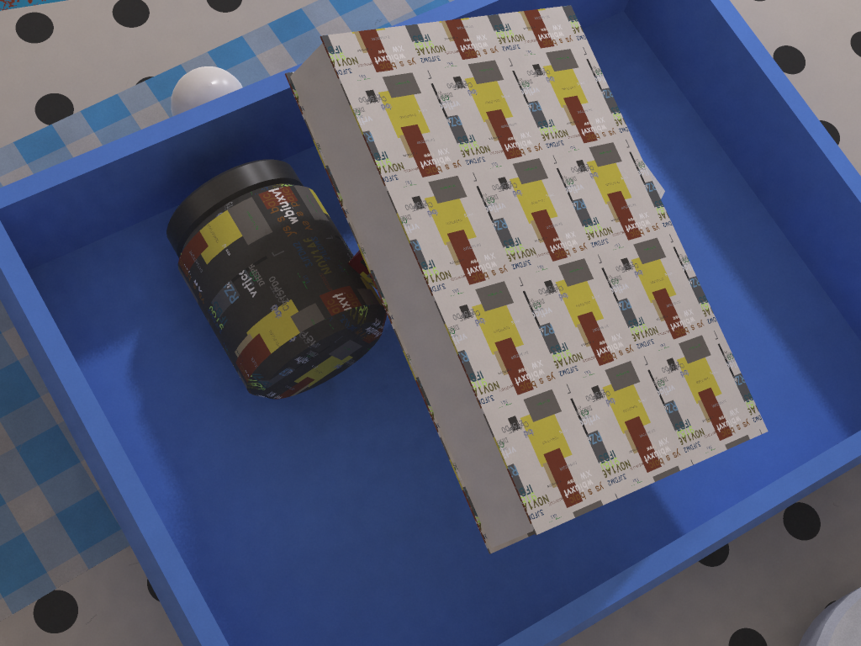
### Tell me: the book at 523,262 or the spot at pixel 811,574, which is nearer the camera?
Pretty sure it's the book at 523,262.

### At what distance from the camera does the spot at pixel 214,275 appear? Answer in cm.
It's roughly 67.4 cm from the lens.

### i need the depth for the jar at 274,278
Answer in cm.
66.3 cm from the camera.

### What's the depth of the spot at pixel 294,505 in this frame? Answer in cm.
Maybe 70.0 cm.

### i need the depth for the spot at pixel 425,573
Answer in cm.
Estimated at 69.7 cm.

